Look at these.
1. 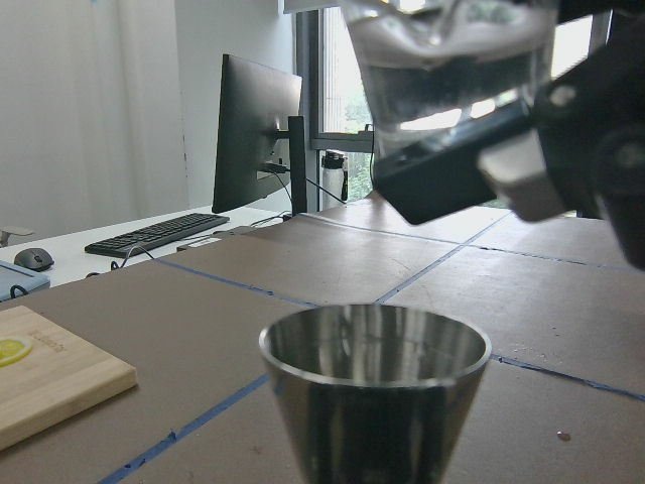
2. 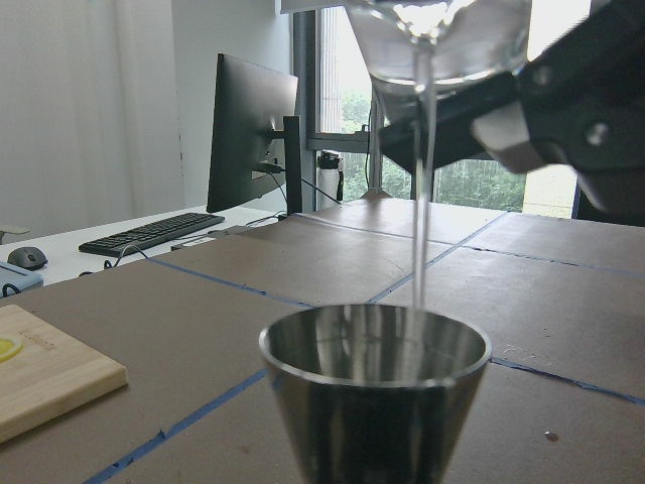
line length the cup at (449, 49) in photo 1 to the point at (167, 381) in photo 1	38.1 cm
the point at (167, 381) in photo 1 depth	43.3 cm
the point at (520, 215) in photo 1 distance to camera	16.1 cm
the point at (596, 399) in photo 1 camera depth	40.7 cm
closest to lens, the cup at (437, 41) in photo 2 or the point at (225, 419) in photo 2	the cup at (437, 41) in photo 2
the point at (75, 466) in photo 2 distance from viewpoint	32.6 cm
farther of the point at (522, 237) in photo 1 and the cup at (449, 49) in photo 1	the point at (522, 237) in photo 1
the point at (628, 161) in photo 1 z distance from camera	12.3 cm
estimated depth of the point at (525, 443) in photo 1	35.2 cm
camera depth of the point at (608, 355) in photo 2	48.6 cm
